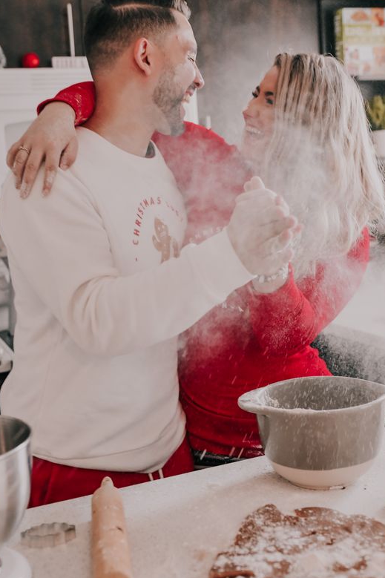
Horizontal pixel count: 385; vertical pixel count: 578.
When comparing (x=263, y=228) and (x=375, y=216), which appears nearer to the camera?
(x=263, y=228)

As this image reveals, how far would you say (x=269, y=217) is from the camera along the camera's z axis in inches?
40.2

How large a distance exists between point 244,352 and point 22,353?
0.44 meters

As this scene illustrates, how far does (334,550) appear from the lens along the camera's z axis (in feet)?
2.88

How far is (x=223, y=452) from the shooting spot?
1.44 metres

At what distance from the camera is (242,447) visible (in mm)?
1442

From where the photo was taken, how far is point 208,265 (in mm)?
1048

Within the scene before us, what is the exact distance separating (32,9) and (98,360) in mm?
2076

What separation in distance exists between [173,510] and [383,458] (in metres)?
0.37

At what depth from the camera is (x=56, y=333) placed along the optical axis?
127 cm

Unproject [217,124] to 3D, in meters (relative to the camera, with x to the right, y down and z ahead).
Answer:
(0.11, -0.70, 3.02)

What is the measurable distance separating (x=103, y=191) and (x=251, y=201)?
1.09ft

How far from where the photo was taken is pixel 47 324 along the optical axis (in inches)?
49.8

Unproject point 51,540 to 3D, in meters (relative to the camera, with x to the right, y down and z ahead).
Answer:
(-0.19, 0.33, 0.96)

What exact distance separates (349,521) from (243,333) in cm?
57

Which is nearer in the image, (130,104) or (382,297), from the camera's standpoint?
(130,104)

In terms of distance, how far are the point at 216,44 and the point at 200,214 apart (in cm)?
178

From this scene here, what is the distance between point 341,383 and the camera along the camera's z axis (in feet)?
3.91

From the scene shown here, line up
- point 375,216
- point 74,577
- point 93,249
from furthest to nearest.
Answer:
point 375,216 > point 93,249 > point 74,577

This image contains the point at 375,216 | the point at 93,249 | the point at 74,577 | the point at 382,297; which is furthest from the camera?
the point at 382,297

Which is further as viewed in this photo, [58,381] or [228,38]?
[228,38]

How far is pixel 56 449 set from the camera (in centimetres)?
128

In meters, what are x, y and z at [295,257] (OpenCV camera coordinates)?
(0.23, -0.07, 1.57)
